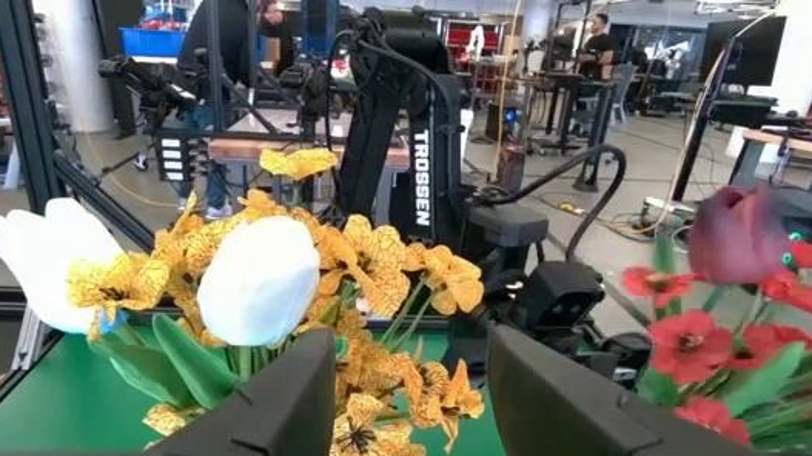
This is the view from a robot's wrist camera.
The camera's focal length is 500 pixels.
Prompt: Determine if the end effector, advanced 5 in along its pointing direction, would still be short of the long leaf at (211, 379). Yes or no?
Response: no

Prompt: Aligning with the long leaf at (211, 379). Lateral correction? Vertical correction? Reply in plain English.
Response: 2.6 in left and 1.8 in down, then it's aligned.

